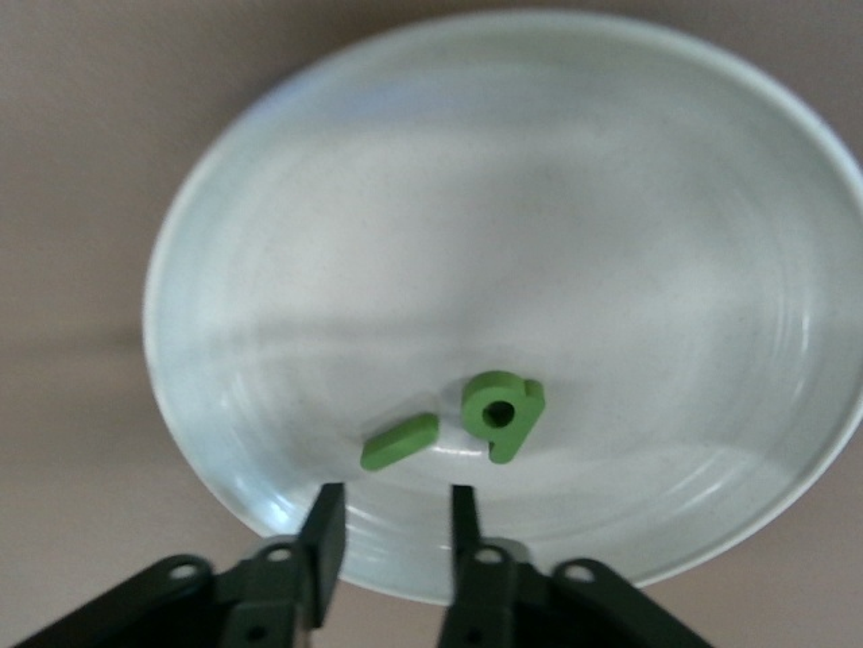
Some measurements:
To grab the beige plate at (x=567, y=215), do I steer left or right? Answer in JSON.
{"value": "right"}
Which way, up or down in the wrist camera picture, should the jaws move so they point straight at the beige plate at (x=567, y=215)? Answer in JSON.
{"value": "up"}
